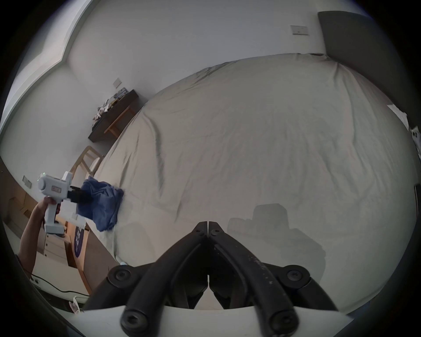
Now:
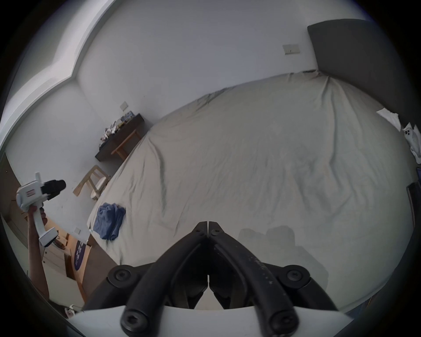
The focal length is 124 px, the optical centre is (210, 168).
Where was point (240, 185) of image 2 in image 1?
[257, 157]
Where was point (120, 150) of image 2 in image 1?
[113, 128]
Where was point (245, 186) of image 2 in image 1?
[263, 158]
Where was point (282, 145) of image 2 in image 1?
[300, 117]
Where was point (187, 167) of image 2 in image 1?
[188, 137]
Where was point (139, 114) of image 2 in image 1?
[133, 90]
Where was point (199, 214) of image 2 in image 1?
[207, 191]
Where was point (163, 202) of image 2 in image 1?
[160, 179]
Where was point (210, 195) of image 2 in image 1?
[219, 168]
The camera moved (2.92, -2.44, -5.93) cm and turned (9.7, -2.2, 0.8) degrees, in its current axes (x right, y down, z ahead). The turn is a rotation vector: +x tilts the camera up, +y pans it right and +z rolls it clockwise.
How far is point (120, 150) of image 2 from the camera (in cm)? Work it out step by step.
In image 1: (113, 128)
Lens distortion: too large to triangulate
Depth by eye ≈ 121.7 cm
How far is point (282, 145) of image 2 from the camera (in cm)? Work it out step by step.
In image 1: (300, 117)
Lens distortion: too large to triangulate
Depth by eye ≈ 31.4 cm
